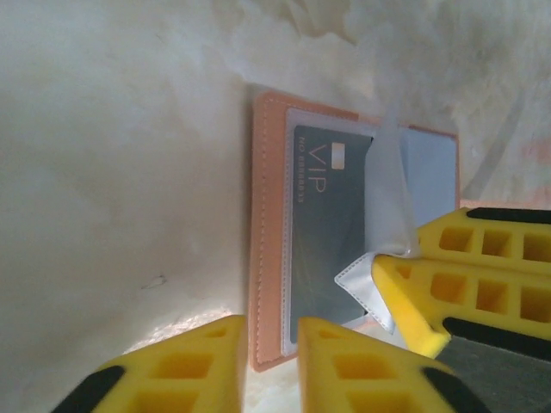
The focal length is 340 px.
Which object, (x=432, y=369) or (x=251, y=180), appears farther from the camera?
(x=251, y=180)

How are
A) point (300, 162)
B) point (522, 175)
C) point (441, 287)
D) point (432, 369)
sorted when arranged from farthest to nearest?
point (522, 175) > point (300, 162) > point (441, 287) > point (432, 369)

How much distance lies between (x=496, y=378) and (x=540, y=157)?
0.314 m

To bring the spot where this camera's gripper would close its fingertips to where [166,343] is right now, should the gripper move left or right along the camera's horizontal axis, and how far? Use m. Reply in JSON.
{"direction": "left", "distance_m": 0.023}

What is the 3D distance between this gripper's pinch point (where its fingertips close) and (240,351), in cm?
1.8

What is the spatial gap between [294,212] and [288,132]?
32 millimetres

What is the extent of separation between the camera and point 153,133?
0.104 metres

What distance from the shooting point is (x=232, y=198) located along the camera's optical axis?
122 millimetres

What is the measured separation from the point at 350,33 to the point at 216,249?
0.378ft

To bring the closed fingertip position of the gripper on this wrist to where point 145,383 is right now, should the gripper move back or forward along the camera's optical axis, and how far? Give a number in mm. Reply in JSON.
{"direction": "back", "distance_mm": 35}

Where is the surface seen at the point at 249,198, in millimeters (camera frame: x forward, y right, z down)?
(127, -8, -4)

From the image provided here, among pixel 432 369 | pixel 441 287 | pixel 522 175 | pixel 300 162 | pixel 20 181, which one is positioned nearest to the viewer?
pixel 432 369

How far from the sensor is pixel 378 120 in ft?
0.556

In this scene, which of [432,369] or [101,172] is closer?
[432,369]

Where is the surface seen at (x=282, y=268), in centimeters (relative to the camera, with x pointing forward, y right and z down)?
(13.3, 0.5, 2.3)

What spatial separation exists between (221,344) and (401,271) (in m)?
0.073

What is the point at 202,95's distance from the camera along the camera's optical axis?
0.371 feet

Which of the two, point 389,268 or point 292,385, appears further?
point 292,385

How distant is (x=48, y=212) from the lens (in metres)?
0.089

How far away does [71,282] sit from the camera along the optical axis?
0.093 metres

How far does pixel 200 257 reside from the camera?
0.381 feet

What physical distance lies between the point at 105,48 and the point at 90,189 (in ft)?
0.132

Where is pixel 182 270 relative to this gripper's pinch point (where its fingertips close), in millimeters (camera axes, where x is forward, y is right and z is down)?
(19, -30, -14)

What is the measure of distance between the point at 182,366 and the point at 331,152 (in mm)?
104

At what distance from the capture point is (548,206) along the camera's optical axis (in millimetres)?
342

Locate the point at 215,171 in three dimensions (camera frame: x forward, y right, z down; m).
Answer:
(0.118, -0.019, -0.013)

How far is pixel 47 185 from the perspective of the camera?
0.291 ft
